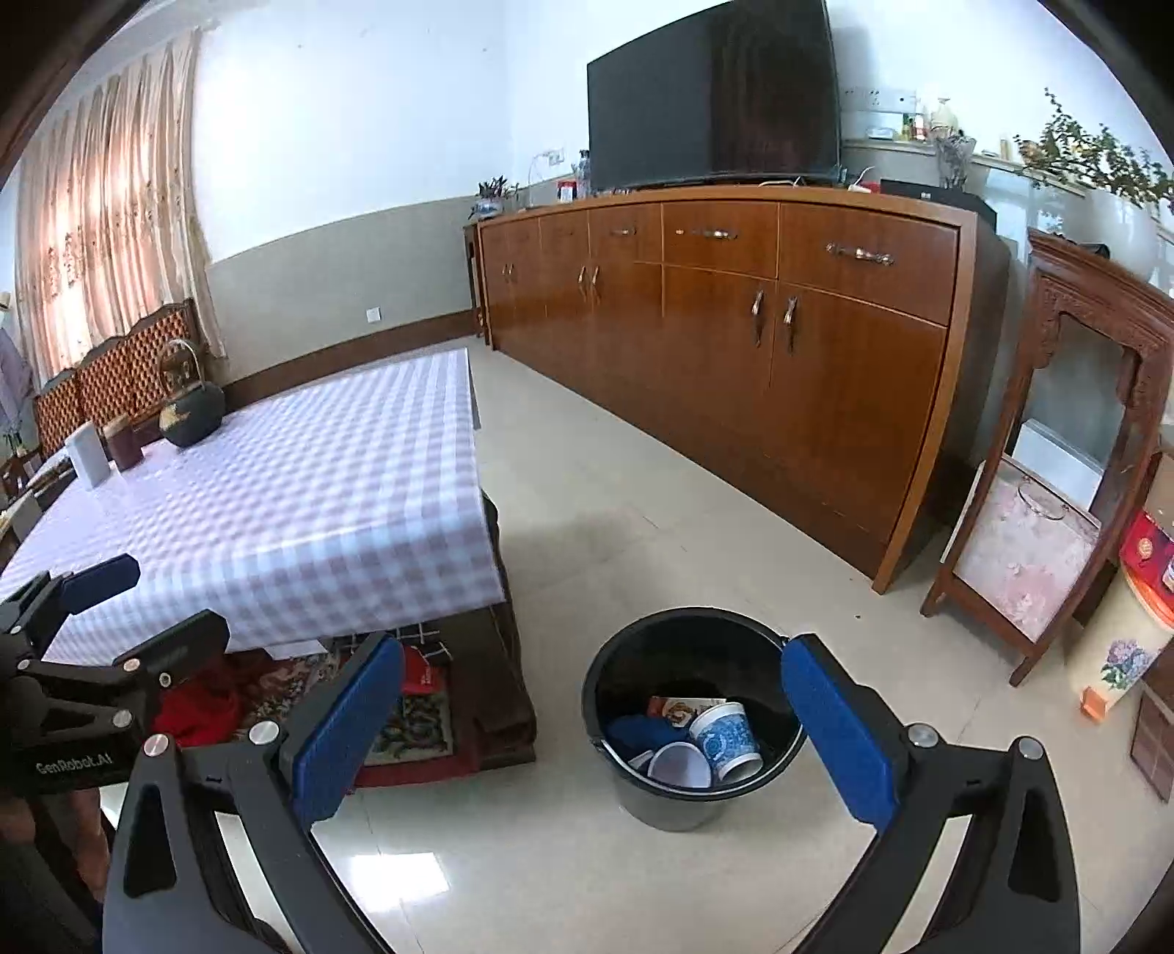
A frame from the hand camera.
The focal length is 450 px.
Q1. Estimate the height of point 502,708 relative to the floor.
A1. about 15.7 centimetres

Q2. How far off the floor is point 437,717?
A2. about 10.0 centimetres

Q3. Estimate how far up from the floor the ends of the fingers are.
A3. about 54.1 centimetres

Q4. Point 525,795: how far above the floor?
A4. about 0.0 centimetres

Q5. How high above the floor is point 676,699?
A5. about 9.3 centimetres

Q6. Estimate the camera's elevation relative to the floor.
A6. about 64.5 centimetres

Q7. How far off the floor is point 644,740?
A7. about 12.0 centimetres

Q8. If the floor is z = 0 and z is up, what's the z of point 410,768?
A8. about 9.7 centimetres

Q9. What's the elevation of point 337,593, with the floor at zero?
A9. about 40.5 centimetres

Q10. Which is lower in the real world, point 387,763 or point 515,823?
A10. point 515,823

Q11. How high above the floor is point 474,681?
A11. about 20.3 centimetres

